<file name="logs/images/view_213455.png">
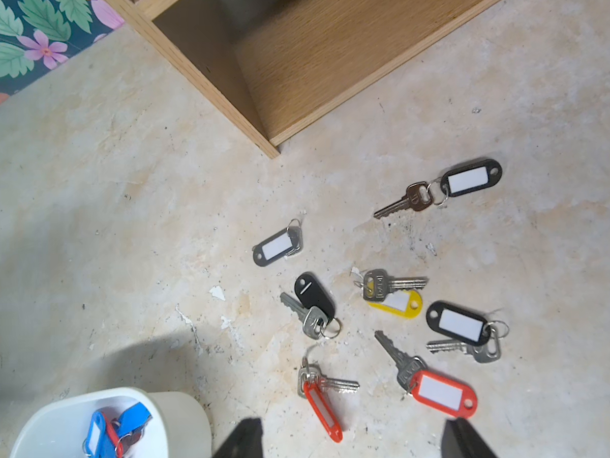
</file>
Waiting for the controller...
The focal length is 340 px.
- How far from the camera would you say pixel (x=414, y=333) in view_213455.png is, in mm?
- roughly 261 mm
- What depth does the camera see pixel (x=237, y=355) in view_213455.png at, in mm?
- roughly 321 mm
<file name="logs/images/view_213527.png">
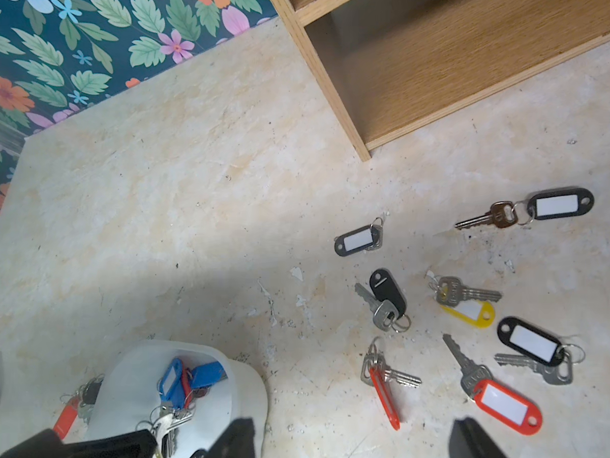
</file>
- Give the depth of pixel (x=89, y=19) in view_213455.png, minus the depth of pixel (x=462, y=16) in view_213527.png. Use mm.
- 162 mm
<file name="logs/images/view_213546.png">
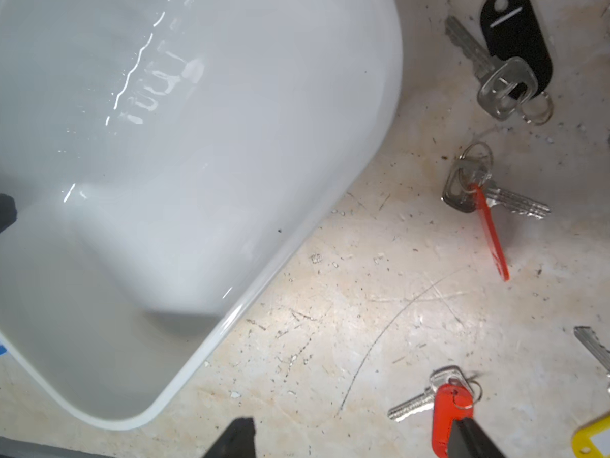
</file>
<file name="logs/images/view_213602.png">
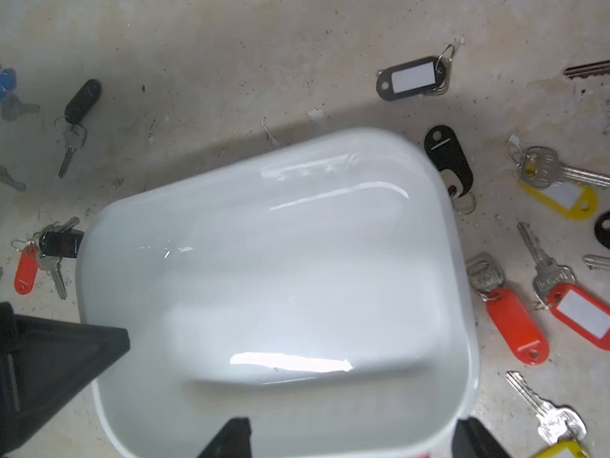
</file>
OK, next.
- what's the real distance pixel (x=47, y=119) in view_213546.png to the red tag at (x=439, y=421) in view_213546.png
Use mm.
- roughly 269 mm
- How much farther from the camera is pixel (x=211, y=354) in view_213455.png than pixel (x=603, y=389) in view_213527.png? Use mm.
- 118 mm
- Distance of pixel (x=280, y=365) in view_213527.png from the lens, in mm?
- roughly 338 mm
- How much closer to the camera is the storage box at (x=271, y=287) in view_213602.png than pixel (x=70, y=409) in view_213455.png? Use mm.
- 51 mm
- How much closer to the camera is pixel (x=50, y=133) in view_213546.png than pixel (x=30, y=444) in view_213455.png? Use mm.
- 103 mm
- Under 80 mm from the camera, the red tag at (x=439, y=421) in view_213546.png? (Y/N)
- N
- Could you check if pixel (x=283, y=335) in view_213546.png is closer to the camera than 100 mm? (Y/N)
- N
